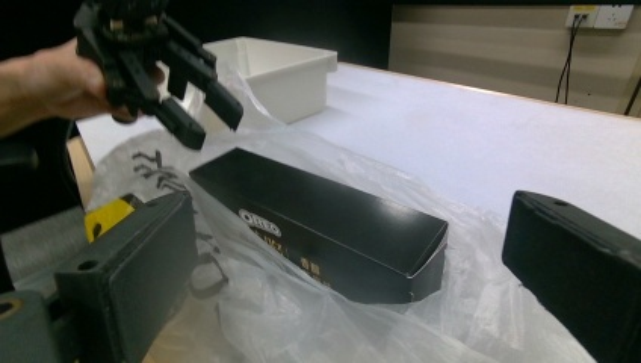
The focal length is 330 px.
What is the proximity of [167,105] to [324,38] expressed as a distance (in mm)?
1208

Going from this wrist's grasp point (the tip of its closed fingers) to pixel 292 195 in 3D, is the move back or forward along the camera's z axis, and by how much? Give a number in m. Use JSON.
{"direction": "forward", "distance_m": 0.104}

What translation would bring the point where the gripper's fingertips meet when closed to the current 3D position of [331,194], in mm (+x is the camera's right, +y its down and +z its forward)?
(-1, 2, 100)

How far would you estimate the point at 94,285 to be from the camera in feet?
0.17

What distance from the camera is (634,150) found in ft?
1.06

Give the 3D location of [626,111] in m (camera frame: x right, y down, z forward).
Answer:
(1.149, -0.262, 1.224)

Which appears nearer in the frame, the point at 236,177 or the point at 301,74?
the point at 236,177

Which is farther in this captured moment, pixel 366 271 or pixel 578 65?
pixel 578 65

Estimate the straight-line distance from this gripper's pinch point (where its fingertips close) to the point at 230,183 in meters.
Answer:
0.14

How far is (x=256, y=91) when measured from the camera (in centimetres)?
40.2

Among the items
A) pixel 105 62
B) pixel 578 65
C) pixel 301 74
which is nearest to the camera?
pixel 105 62

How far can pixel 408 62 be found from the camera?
1.78 meters

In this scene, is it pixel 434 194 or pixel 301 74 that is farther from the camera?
pixel 301 74

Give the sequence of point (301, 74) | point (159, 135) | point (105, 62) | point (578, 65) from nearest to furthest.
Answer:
point (105, 62), point (159, 135), point (301, 74), point (578, 65)

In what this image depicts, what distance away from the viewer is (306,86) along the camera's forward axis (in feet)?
1.48

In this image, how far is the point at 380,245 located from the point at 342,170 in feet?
0.56

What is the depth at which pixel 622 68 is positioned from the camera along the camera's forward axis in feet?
3.87

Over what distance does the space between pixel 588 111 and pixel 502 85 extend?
48.74 inches

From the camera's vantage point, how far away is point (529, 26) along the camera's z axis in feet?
4.30

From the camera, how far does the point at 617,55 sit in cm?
117.0

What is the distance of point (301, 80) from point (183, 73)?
0.20 metres

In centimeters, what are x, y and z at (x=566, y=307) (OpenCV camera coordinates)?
(5.5, 2.9, 7.3)

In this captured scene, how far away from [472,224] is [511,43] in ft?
4.82

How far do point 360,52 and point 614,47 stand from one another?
0.92 meters

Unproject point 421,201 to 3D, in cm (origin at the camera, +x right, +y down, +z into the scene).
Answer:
(8.8, 1.8, 28.7)

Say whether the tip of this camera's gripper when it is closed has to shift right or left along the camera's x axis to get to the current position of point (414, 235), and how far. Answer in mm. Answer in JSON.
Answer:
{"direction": "right", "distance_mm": 42}

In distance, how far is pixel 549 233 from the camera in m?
0.08
